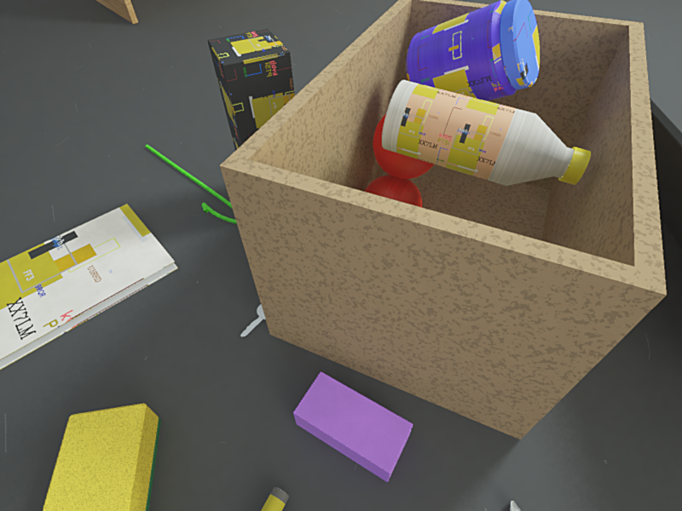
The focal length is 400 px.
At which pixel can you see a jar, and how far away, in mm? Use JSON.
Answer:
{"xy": [479, 52], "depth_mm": 376}

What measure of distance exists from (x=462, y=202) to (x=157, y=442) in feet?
1.51

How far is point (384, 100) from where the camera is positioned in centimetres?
50.1

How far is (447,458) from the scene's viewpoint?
34.7 cm

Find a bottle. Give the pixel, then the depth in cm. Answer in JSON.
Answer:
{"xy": [477, 137], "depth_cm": 34.1}

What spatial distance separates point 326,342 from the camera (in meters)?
0.39

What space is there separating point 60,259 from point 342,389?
38.9cm

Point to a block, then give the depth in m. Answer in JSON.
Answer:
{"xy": [353, 425], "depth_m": 0.338}

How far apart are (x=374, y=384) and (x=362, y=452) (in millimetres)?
78

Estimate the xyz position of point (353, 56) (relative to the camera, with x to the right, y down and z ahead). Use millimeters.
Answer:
(12, -187, 377)

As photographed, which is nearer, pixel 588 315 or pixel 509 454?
pixel 588 315

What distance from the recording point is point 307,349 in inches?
16.43

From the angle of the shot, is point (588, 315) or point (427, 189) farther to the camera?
point (427, 189)

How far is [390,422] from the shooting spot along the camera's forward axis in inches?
13.36

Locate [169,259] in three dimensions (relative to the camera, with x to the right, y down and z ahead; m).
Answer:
(-0.210, 0.005, 0.489)

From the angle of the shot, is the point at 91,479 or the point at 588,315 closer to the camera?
the point at 588,315

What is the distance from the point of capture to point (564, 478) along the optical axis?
1.100 ft

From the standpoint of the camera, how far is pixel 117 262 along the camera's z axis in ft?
1.60

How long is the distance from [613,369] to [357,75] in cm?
38.8

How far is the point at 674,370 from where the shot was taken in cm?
39.5
